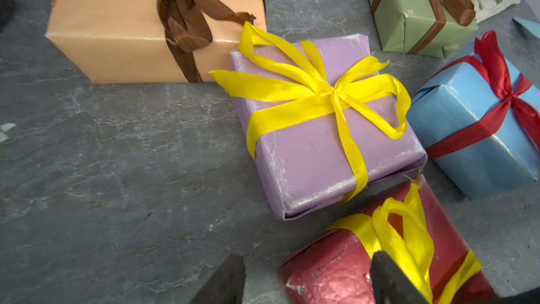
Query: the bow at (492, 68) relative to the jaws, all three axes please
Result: Right by 21.7 centimetres, up by 4.9 centimetres, forward by 19.2 centimetres.
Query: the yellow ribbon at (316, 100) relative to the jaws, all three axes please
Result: Right by 1.1 centimetres, up by 3.8 centimetres, forward by 10.8 centimetres.
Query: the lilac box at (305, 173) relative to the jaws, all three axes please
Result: Right by 0.2 centimetres, up by 0.1 centimetres, forward by 6.6 centimetres.
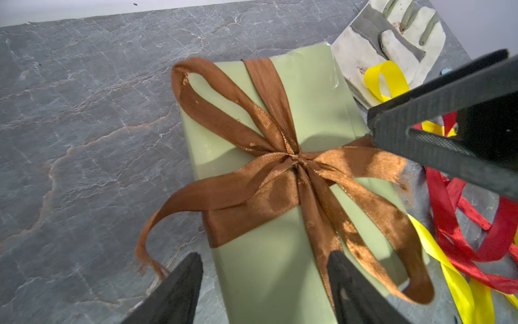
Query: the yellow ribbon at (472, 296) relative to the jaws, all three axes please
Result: Right by 21.9 centimetres, down by 11.5 centimetres, forward by 4.5 centimetres.
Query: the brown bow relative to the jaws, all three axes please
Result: Right by 1.7 centimetres, up by 2.8 centimetres, forward by 3.3 centimetres.
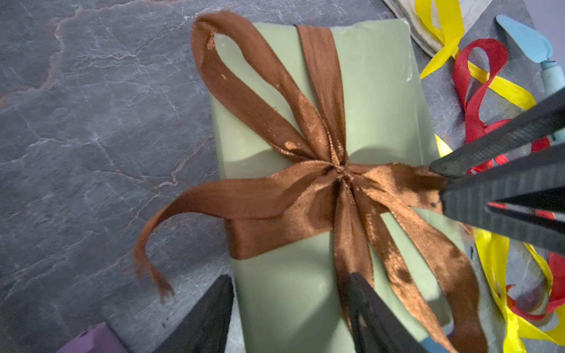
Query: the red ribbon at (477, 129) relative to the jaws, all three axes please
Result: Right by 21.0 centimetres, up by 3.1 centimetres, forward by 15.0 centimetres.
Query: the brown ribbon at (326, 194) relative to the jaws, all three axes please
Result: Right by 2.0 centimetres, up by 3.7 centimetres, forward by 1.8 centimetres.
